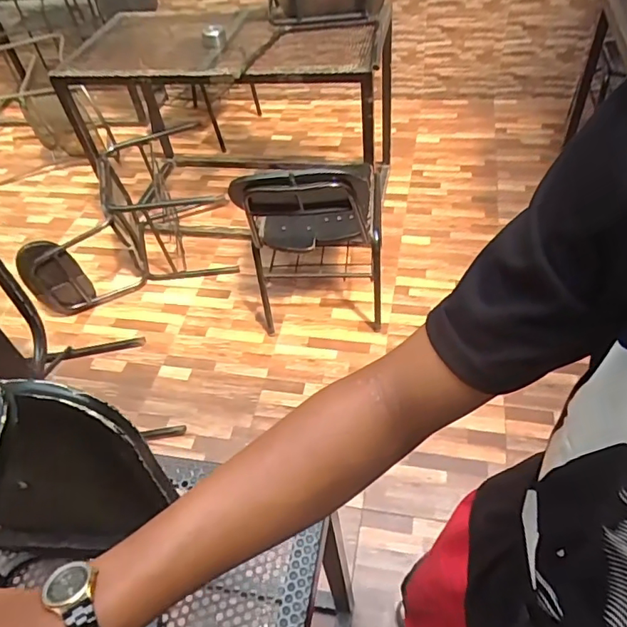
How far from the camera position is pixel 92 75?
1807 millimetres

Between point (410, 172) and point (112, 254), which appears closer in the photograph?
point (112, 254)

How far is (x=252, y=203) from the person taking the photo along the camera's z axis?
1431 millimetres

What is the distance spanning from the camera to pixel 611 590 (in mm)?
301

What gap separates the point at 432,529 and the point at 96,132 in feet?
7.46

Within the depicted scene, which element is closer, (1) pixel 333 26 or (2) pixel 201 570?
(2) pixel 201 570

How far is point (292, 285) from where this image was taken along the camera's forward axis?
2.03 metres

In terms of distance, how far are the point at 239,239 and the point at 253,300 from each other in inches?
16.09

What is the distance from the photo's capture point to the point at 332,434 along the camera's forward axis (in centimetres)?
35.6

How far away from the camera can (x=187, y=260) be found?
220.8cm

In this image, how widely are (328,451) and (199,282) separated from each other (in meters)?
1.83

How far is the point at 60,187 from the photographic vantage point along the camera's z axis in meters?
2.61

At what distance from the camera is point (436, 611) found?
718 millimetres

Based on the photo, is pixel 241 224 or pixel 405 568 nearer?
pixel 405 568

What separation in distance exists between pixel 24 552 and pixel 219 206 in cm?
186.2

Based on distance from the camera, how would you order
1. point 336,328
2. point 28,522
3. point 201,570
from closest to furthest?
1. point 201,570
2. point 28,522
3. point 336,328

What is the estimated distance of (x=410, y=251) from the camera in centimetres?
220.0

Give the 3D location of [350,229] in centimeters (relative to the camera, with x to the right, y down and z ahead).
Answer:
(12.2, -27.7, 171.3)

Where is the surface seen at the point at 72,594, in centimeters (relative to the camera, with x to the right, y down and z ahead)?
(-14.5, 16.9, 31.0)

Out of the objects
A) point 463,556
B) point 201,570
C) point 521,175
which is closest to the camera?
point 201,570

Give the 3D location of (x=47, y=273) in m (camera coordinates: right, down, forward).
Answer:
(-0.915, -0.138, 1.777)

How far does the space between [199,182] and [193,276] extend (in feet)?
1.97

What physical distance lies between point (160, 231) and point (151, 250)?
0.11 meters
